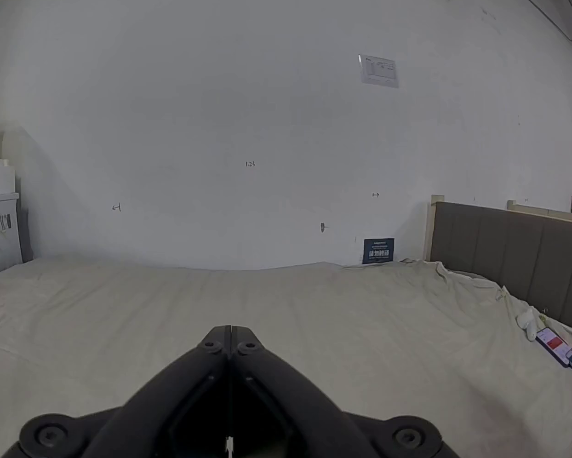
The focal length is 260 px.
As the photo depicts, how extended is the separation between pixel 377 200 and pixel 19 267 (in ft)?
5.612

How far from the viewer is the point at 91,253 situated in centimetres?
105.1

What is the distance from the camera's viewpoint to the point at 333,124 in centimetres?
115.0

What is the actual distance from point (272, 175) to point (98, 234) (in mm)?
898

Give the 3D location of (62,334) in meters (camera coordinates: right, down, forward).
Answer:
(-0.516, 0.270, 0.430)

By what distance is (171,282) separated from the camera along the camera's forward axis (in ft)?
2.916

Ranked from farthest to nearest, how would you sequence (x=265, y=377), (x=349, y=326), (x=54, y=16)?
(x=54, y=16)
(x=349, y=326)
(x=265, y=377)

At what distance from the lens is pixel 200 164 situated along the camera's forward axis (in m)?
1.081

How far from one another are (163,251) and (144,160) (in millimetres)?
438

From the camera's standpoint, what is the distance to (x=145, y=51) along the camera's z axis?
93.7 centimetres

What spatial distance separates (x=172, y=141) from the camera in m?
1.042

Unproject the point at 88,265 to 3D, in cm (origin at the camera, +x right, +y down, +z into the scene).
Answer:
(-86.2, 17.8, 91.9)

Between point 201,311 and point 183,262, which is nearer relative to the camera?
point 201,311

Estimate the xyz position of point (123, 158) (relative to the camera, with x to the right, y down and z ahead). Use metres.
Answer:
(-0.744, -0.327, 1.013)

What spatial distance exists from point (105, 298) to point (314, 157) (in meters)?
1.013

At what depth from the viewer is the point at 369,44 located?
1114 millimetres

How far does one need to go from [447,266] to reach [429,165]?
1.757 feet

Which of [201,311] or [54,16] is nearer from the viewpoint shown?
[201,311]

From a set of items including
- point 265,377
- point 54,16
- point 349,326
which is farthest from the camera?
point 54,16

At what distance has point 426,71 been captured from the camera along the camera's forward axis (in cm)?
118.3

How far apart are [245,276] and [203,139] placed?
24.55 inches

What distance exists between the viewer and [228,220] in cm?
114.0
